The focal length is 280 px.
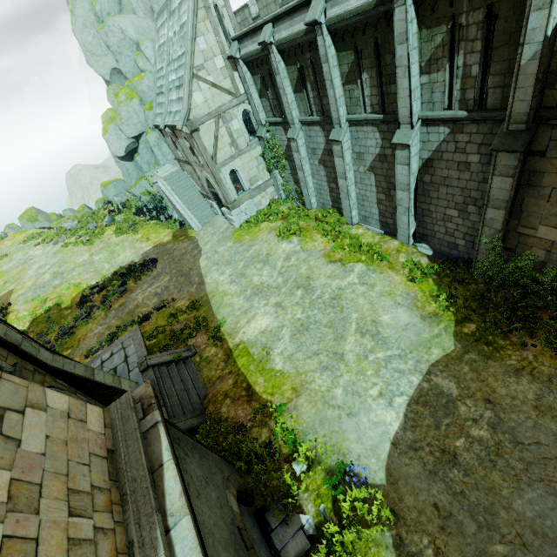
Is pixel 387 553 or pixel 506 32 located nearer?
pixel 387 553

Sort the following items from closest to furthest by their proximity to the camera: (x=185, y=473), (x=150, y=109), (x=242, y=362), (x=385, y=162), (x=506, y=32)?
1. (x=185, y=473)
2. (x=506, y=32)
3. (x=242, y=362)
4. (x=385, y=162)
5. (x=150, y=109)

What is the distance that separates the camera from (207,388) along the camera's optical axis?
11.8 metres

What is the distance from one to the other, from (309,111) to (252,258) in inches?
347

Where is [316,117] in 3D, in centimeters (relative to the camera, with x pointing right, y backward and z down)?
(197, -1451, -836)

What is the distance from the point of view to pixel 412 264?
12.7 m

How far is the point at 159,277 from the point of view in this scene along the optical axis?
66.3 ft

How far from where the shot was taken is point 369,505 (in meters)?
7.34

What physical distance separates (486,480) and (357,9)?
14.8 m

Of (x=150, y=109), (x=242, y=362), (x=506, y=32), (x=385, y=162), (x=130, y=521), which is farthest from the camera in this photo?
(x=150, y=109)

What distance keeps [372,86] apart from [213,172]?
1114 centimetres

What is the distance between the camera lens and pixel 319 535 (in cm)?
742

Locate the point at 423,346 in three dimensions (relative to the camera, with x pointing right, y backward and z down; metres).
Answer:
(5.22, -10.03, 2.46)

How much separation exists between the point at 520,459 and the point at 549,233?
22.7 feet

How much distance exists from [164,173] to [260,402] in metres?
24.0

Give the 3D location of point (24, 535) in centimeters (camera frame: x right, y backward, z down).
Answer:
(-262, -288, 265)

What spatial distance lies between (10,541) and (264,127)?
2035cm

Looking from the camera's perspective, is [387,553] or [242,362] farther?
[242,362]

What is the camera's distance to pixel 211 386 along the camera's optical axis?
38.6ft

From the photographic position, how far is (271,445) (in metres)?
9.10

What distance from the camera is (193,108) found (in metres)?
16.7

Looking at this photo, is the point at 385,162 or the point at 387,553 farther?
the point at 385,162

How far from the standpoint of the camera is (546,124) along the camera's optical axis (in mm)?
7730
